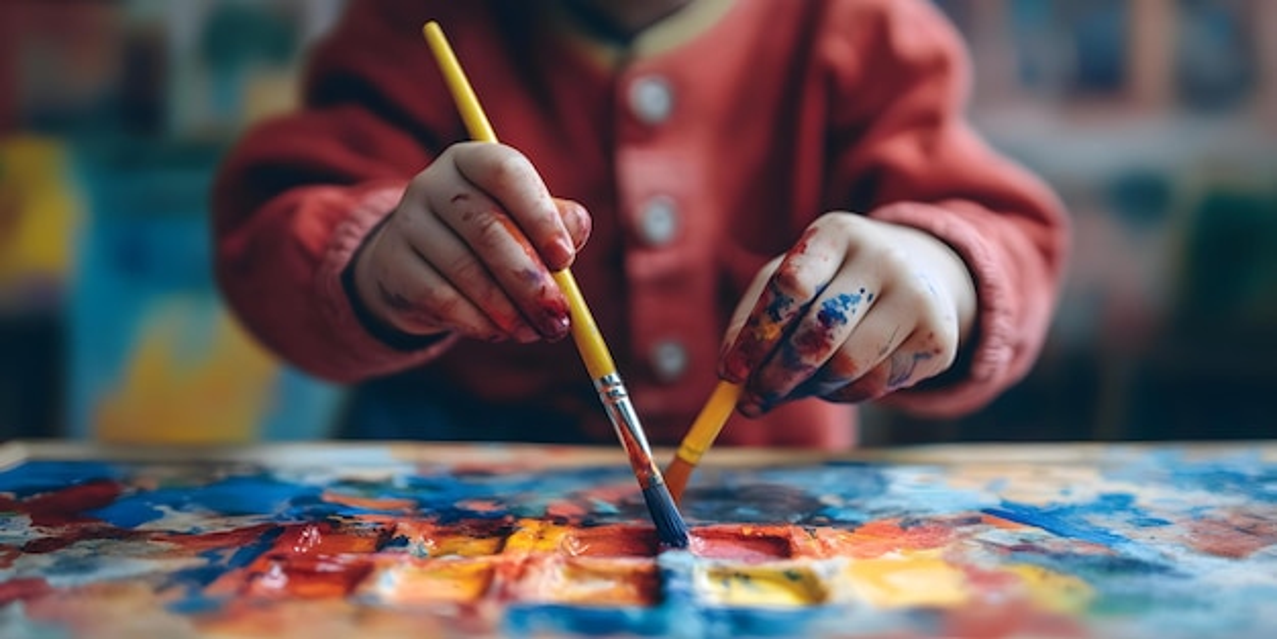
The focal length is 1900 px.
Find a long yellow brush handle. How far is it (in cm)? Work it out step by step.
Location: (488, 133)
Edges: (427, 23), (610, 374)
Span in pixels = sqrt((610 - 427)^2 + (374 - 23)^2) = 396 px
Real span: about 11.6 cm
Distance = focal length * real span / span in pixels = 1900 * 11.6 / 396 = 55.7 cm
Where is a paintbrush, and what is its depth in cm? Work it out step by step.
Location: (578, 327)
Edges: (431, 21), (684, 544)
Span in pixels = sqrt((684 - 431)^2 + (544 - 21)^2) = 581 px
Real span: about 16.9 cm
Distance = focal length * real span / span in pixels = 1900 * 16.9 / 581 = 55.3 cm
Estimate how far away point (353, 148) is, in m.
0.727
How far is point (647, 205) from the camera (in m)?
0.704
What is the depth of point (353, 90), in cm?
74.2
